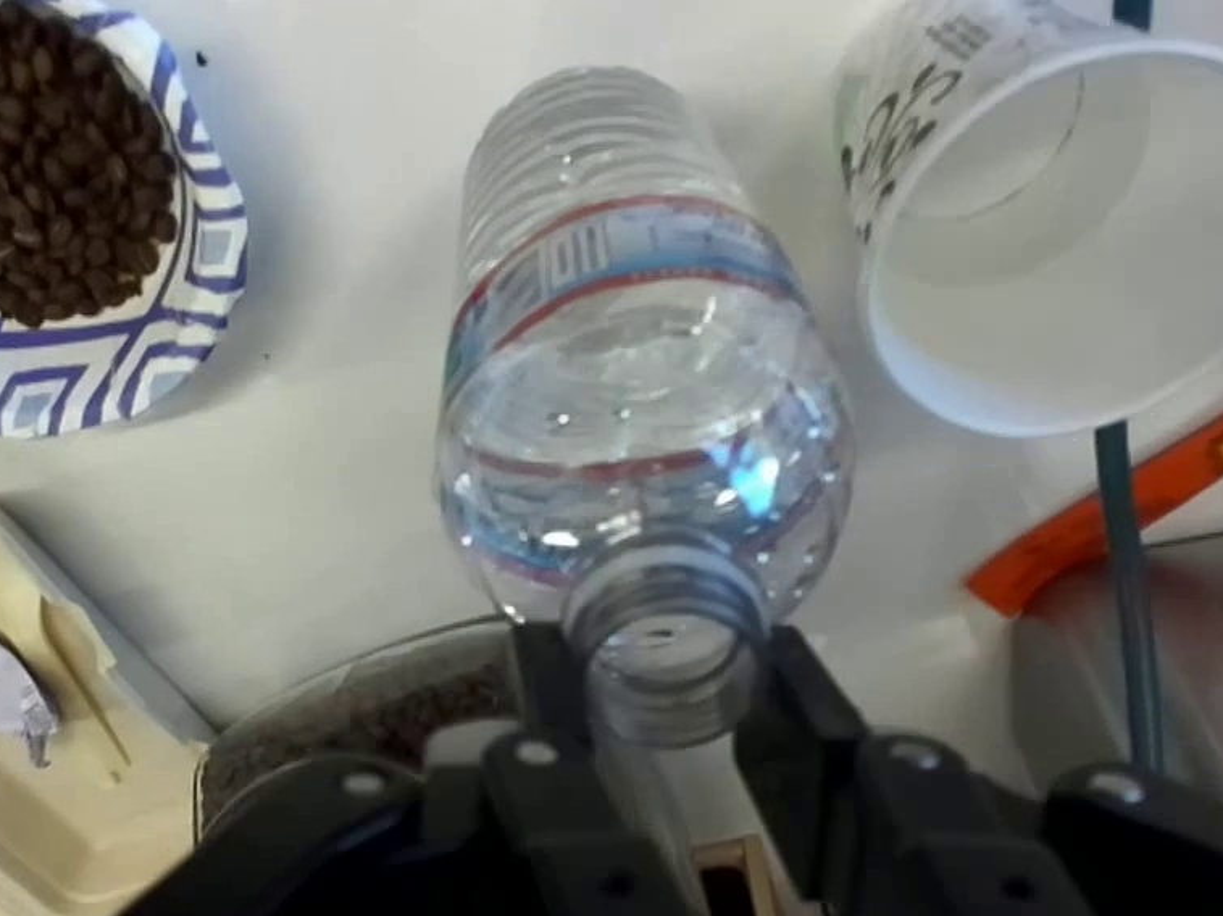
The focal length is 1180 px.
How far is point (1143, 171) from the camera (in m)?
0.29
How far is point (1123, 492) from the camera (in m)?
0.35
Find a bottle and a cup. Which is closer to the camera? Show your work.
Bottle: pixel (646, 429), depth ≈ 17.1 cm
Cup: pixel (1083, 158), depth ≈ 31.5 cm
Comparison: 17.1 < 31.5
Closer: bottle
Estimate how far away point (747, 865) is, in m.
0.53
